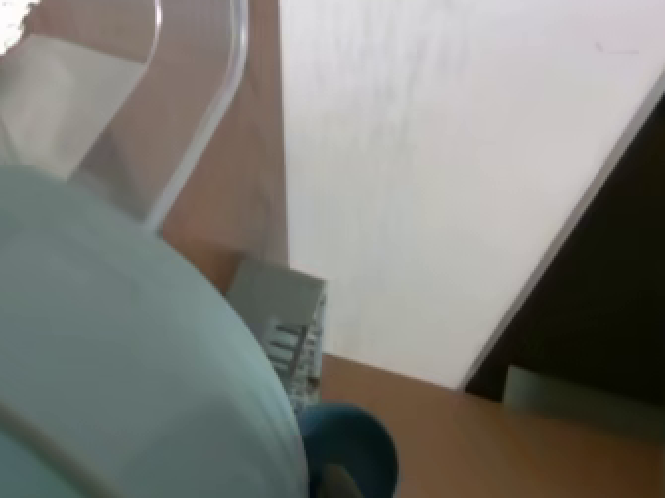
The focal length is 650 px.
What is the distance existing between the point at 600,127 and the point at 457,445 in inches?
31.48

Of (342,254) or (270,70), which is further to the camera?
(342,254)

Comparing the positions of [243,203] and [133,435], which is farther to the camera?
[243,203]

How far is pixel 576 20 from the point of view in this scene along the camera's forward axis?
56.6 centimetres

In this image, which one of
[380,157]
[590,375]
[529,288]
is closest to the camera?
[380,157]

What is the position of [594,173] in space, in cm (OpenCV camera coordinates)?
(28.1, -8.1, 71.4)

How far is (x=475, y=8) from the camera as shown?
1.898ft

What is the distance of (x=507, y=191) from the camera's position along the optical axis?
0.77m

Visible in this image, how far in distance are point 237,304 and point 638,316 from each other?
1039 millimetres

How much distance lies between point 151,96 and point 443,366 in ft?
3.57

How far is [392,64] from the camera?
2.137 feet

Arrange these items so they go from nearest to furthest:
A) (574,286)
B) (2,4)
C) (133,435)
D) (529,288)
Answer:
(133,435), (2,4), (529,288), (574,286)

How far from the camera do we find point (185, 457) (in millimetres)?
62

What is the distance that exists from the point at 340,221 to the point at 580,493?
0.77m

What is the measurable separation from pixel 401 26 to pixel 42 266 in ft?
1.95

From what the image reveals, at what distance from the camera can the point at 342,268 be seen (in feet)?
3.35

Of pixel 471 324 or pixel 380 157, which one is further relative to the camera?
pixel 471 324

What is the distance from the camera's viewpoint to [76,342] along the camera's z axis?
0.196ft

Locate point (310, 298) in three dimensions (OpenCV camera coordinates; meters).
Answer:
(-0.026, 0.056, 0.725)

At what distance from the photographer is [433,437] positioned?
1279 mm

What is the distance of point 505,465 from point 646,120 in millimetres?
829

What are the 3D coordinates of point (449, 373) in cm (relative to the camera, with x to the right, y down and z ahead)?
(22.6, 24.5, 126.7)

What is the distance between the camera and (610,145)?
676 mm
